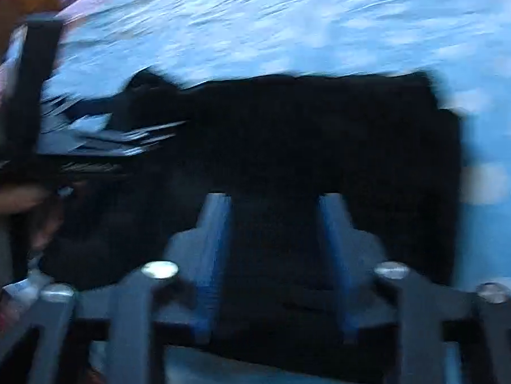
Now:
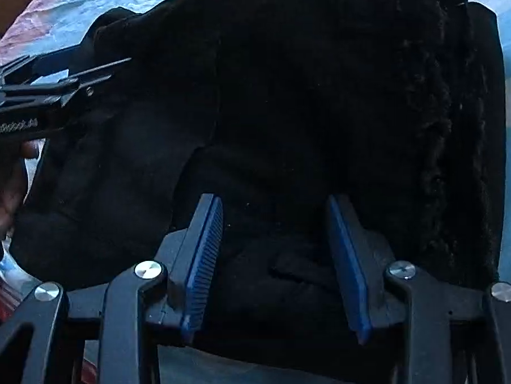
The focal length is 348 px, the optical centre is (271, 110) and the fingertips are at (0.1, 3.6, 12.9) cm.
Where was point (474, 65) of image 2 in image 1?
[445, 156]
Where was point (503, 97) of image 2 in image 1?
[468, 181]
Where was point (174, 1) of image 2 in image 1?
[219, 83]
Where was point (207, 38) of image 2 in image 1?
[240, 115]
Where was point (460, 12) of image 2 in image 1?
[438, 115]
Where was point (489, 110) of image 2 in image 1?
[454, 187]
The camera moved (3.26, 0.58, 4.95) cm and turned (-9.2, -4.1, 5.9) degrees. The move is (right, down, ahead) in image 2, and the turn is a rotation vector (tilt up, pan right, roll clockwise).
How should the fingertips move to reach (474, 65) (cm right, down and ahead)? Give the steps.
Same point in image 1: (445, 156)
Lens distortion: too large to triangulate
Depth ≈ 12.0 cm
Right of the camera ≈ 8.0 cm
Down from the camera ≈ -1.8 cm
From the fingertips = (right, down, depth) − fingertips = (8.0, -1.8, 12.0) − (0.1, 3.6, 12.9) = (7.9, -5.4, -0.9) cm
Is that point where the fingertips would close? no
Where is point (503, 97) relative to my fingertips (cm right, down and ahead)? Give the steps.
Same point in image 1: (468, 181)
Lens distortion: too large to triangulate
Depth ≈ 11.9 cm
Right of the camera ≈ 9.4 cm
Down from the camera ≈ -0.5 cm
From the fingertips = (right, down, depth) − fingertips = (9.4, -0.5, 11.9) − (0.1, 3.6, 12.9) = (9.3, -4.1, -1.0) cm
Is that point where the fingertips would close? no
